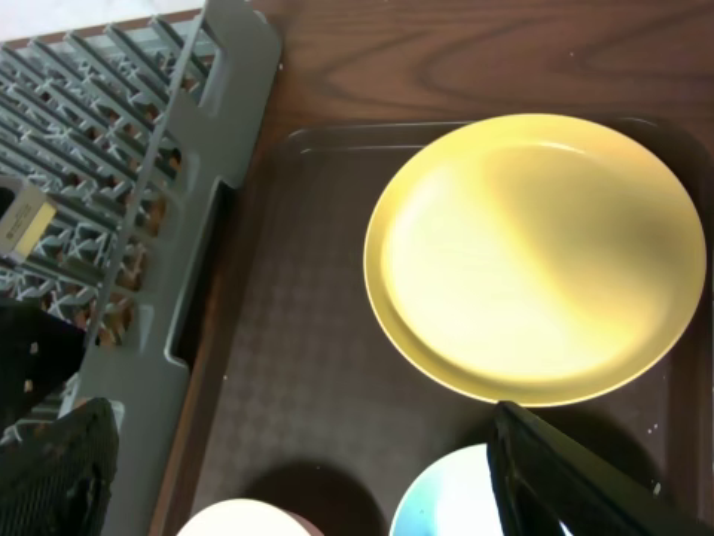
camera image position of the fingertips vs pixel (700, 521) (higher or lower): Higher.
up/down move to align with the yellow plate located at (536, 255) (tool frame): Down 4.7 cm.
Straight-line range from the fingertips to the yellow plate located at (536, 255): 25.6 cm.
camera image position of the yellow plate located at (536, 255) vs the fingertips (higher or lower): Higher.
